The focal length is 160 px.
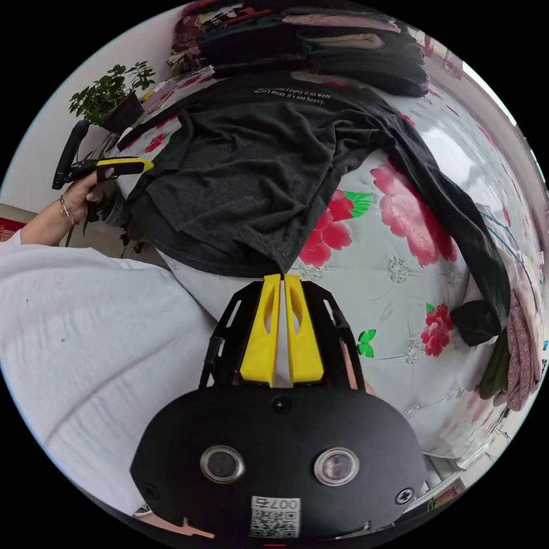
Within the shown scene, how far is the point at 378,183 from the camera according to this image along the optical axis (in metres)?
0.18

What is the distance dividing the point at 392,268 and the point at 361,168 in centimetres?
15.5

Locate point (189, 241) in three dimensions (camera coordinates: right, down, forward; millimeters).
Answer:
(-127, -57, 211)

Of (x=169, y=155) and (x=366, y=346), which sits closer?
(x=366, y=346)

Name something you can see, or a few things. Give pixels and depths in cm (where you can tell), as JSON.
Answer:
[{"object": "potted plant", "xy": [108, 98]}, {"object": "shirt", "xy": [252, 166], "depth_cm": 20.5}]

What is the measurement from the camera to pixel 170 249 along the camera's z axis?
0.22 meters

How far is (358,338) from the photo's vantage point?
0.567ft

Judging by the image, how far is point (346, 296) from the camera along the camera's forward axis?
18.2cm

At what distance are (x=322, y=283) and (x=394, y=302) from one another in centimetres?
10.1

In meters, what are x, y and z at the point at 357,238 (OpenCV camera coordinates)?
(0.105, -0.053, 0.185)

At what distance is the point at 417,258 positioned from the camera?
168 mm

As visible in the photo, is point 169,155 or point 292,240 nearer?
point 292,240

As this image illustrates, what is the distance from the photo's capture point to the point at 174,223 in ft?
0.70

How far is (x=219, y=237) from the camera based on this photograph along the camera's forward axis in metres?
0.20

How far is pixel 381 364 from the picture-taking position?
165mm

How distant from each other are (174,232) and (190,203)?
53 millimetres

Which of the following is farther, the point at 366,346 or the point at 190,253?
the point at 190,253

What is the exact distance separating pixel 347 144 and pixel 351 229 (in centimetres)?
15.1
